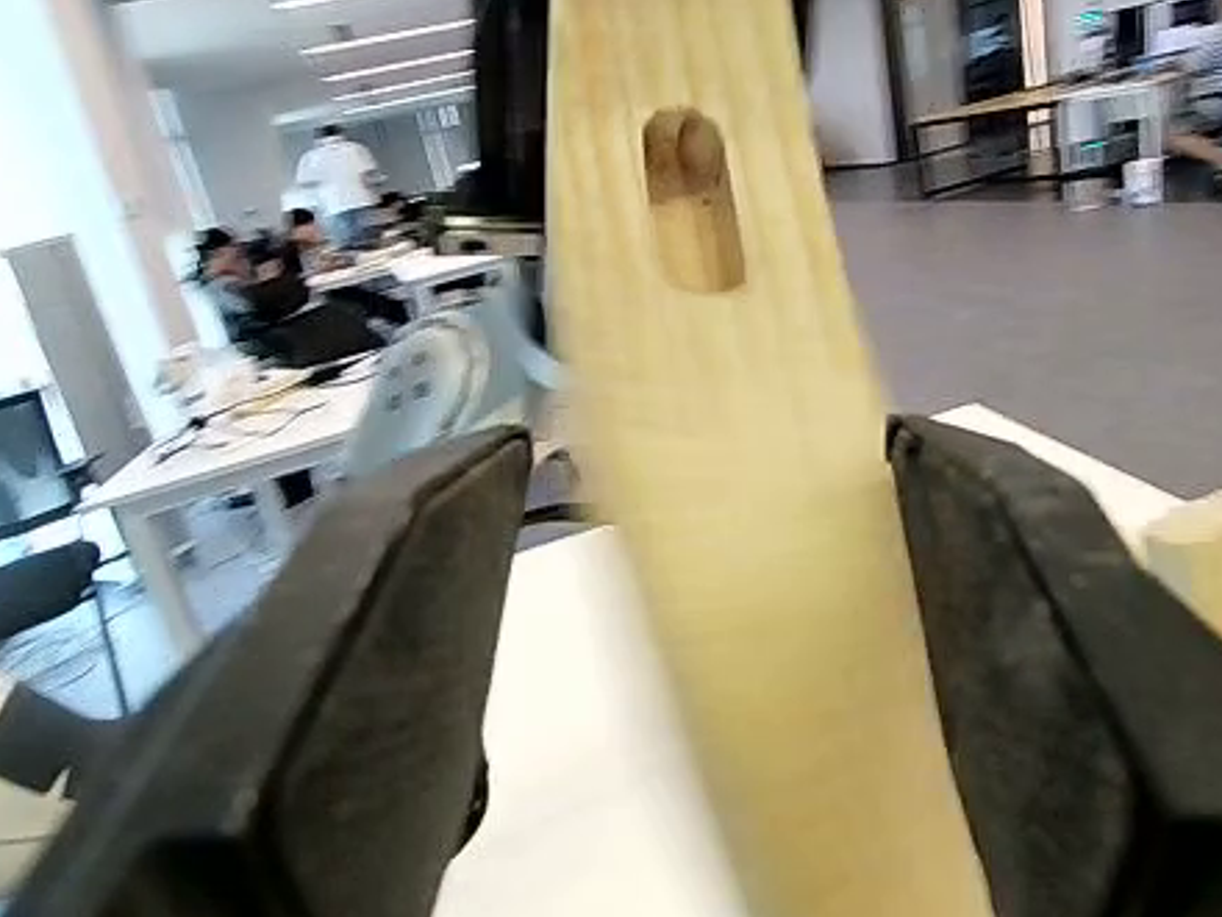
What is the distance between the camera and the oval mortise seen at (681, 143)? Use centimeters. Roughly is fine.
12 cm
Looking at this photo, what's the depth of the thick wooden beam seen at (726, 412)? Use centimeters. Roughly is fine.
11 cm
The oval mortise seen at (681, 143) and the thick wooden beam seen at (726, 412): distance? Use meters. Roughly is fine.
0.04 m
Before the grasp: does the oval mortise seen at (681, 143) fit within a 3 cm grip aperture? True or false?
true
